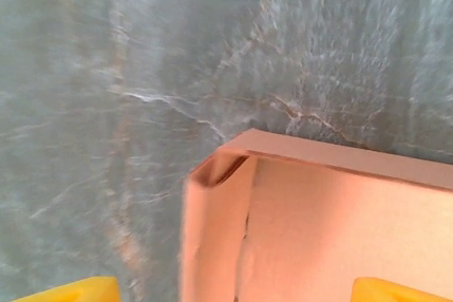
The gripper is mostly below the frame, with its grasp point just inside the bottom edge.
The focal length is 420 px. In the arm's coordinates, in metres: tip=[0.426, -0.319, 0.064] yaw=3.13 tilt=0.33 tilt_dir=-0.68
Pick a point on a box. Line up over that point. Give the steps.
Box: at (290, 218)
Where the gripper would land: (271, 212)
Offset right in the picture ≈ 0.007 m
Offset up in the picture ≈ -0.002 m
Picture right, in the arm's axes = (cos(yaw), sin(yaw)) = (cos(3.13), sin(3.13)) = (-1.000, 0.012)
Picture up, in the arm's axes = (-sin(yaw), cos(yaw)) = (-0.012, -1.000)
Move = offset right * picture right + offset up * picture up = 0.007 * (-1.000, 0.012) + (-0.002) * (-0.012, -1.000) = (-0.007, 0.002) m
New position = tip + move = (0.426, -0.319) + (-0.007, 0.002) = (0.419, -0.317) m
Distance to move = sqrt((-0.007)^2 + 0.002^2) = 0.007 m
Lined up before moving (within 0.02 m)? 0.007 < 0.02, so yes
